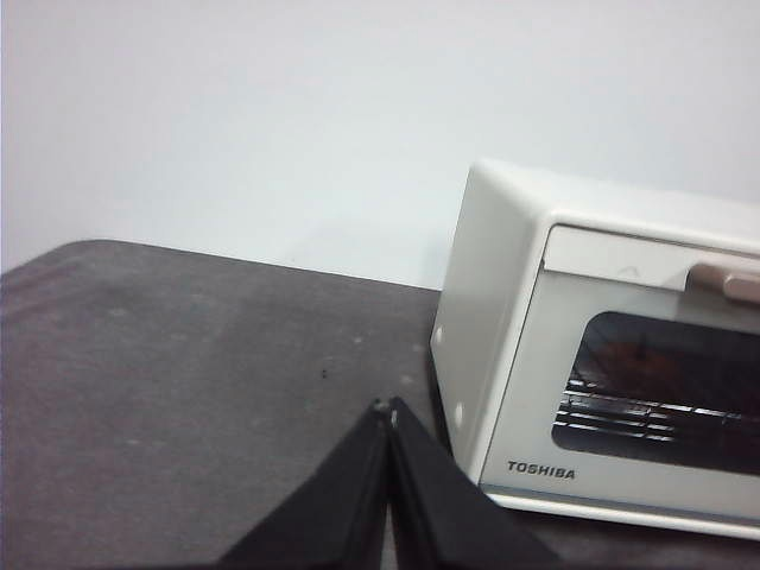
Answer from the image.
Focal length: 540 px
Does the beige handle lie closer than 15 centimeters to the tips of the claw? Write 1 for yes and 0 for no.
0
